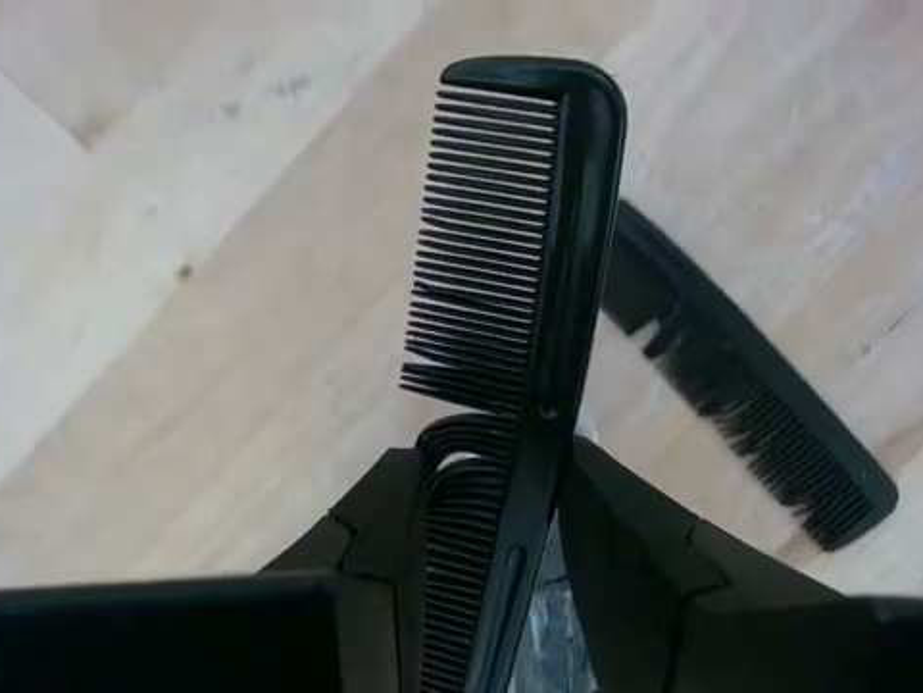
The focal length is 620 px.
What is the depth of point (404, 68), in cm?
18.3
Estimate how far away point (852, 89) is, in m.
0.179
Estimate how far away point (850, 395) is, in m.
0.185
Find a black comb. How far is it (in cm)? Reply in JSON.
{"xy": [710, 353], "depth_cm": 18.5}
